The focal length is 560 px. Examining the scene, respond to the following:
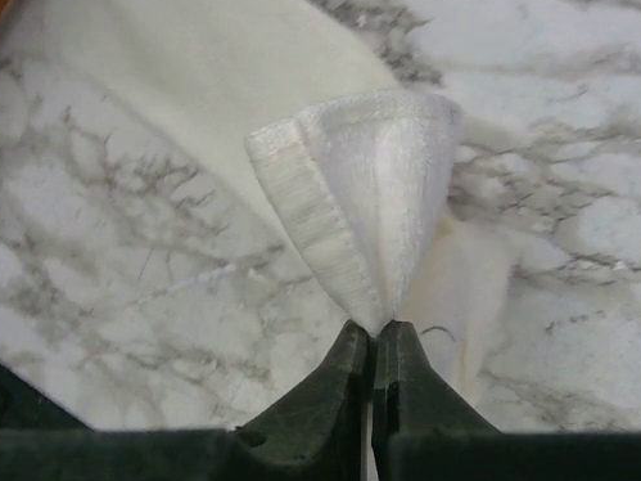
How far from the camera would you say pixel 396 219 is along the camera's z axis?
145 millimetres

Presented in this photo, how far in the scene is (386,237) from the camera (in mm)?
144

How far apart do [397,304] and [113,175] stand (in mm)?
427

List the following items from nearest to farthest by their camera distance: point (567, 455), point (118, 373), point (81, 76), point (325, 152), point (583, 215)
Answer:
point (567, 455)
point (325, 152)
point (583, 215)
point (118, 373)
point (81, 76)

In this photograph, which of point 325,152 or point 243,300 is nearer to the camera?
point 325,152

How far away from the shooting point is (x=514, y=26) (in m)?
0.416

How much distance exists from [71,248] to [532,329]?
392mm

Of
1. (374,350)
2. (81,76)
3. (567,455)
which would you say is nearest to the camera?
(567,455)

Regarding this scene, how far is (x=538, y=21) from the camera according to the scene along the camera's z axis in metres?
0.410

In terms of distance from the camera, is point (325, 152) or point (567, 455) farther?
point (325, 152)

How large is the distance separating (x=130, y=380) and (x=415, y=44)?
1.166 feet

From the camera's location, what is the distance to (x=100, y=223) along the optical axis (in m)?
0.511

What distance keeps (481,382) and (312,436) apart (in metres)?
0.337

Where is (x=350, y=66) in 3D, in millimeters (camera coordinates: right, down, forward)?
(24, -130, 423)

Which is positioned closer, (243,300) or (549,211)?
(549,211)

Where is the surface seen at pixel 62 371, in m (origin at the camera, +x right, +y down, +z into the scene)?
(-0.214, 0.110, 0.500)

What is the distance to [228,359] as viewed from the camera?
451 mm

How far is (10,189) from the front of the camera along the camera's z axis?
0.548 meters

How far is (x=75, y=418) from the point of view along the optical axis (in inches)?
19.29

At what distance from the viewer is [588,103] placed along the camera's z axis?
0.388 m

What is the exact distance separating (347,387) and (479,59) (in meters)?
0.383

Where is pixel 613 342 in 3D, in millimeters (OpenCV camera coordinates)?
(202, 70, 356)

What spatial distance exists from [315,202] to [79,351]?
421mm
